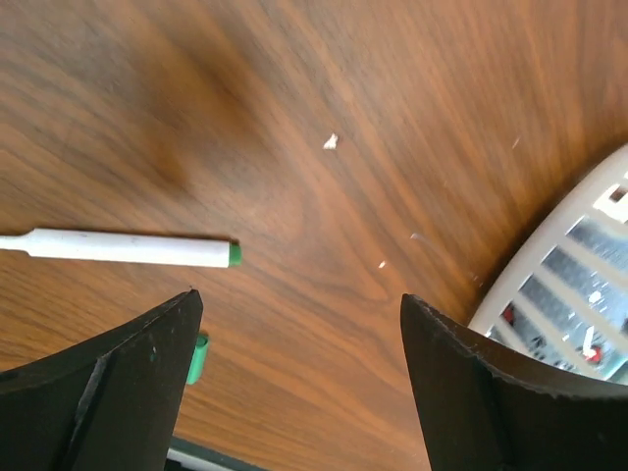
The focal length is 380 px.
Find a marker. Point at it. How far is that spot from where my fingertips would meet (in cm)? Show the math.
Where the fingertips would meet: pixel (299, 302), depth ≈ 14.8 cm
Marker: pixel (42, 242), depth ≈ 16.9 cm
Ahead = object depth - fingertip depth = 16.9 - 14.8 = 2.1 cm
Right of the fingertips ≈ -11.6 cm
Down from the fingertips ≈ -2.3 cm
Distance = sqrt(ahead^2 + right^2 + down^2) = sqrt(2.1^2 + (-11.6)^2 + (-2.3)^2) = 12.0 cm
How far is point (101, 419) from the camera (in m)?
0.079
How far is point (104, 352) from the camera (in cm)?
8.5
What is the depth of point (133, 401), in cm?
9.3
